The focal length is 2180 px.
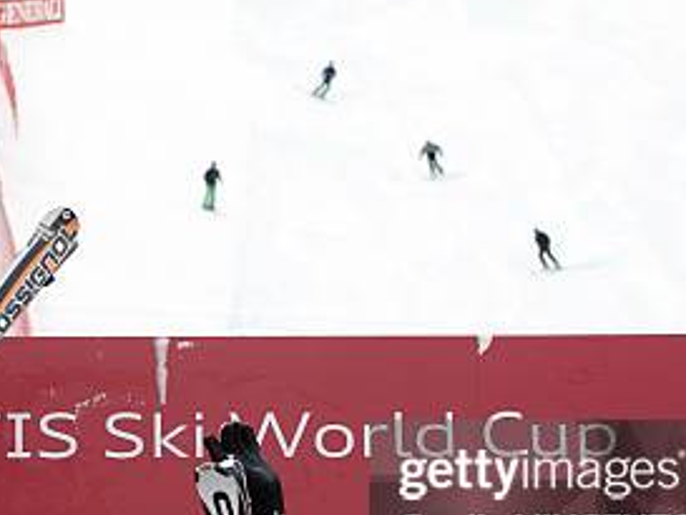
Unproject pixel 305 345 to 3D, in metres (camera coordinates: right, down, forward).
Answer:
(-0.12, 0.29, 7.20)

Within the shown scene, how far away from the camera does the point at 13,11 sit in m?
35.2

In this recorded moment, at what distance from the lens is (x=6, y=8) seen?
34.7m

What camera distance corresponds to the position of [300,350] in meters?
7.20

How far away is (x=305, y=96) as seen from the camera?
35.6 meters

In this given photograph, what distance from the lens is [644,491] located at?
7228 millimetres

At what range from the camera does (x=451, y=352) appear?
7.21 m

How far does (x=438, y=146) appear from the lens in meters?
33.1

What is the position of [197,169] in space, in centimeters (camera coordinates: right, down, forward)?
(-212, -128, 3173)

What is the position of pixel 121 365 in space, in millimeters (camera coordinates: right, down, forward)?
(-731, 357, 7183)

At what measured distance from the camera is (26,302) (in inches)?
260

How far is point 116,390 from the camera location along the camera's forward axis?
283 inches
